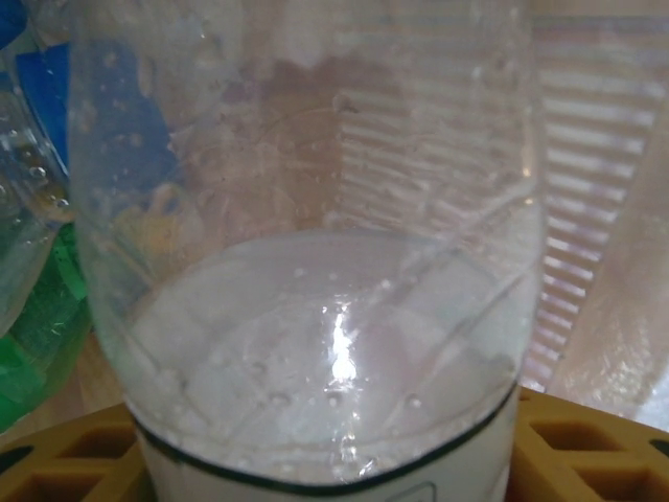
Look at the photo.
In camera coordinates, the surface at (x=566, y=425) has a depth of 0.070 m.
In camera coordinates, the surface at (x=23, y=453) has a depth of 0.063 m.
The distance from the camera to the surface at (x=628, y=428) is 0.065 m.
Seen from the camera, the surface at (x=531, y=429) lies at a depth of 0.066 m.
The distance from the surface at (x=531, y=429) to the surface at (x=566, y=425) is 0.008 m.
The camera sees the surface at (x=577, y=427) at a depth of 0.069 m.
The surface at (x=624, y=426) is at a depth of 0.066 m.
